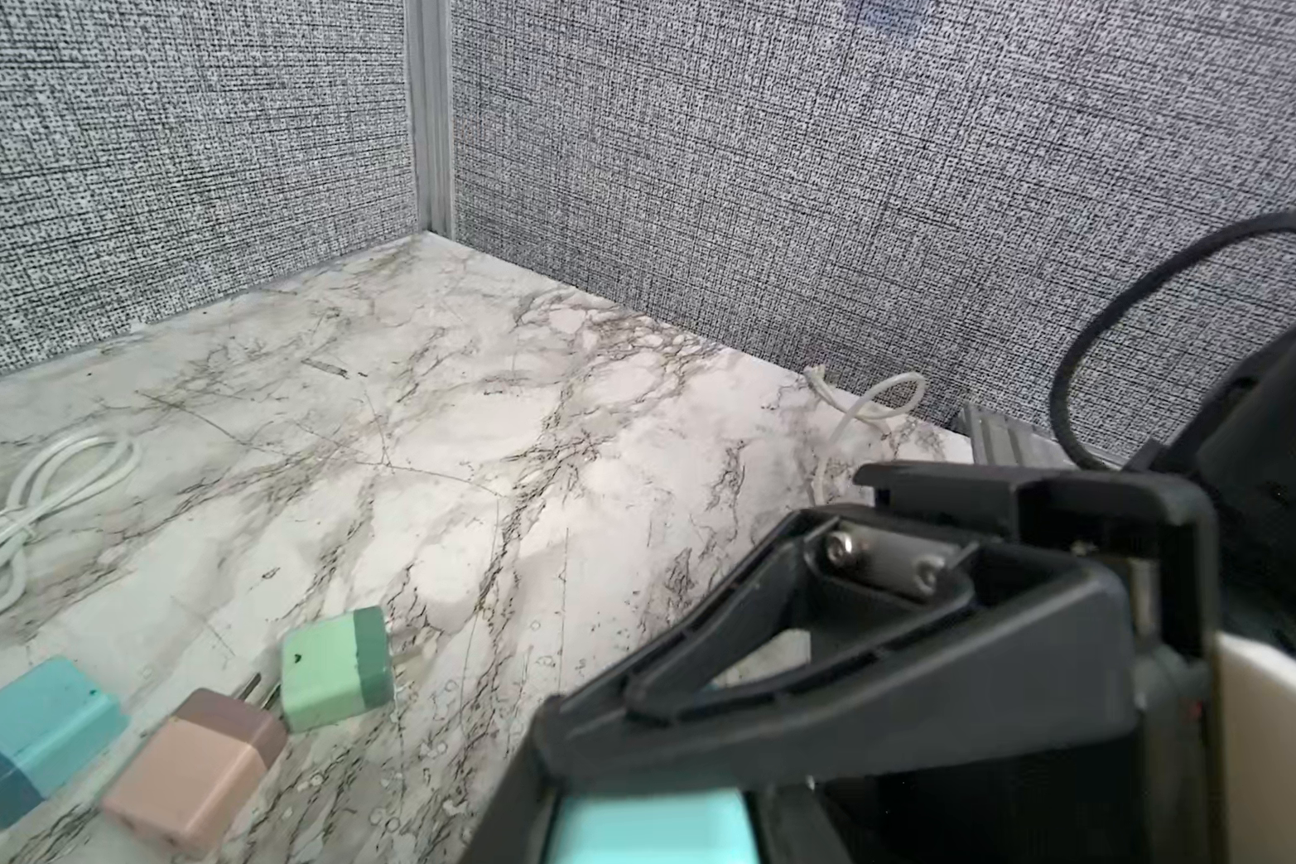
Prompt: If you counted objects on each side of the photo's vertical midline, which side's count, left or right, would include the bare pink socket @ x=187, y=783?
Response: Left.

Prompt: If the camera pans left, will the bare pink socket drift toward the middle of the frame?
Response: Yes.

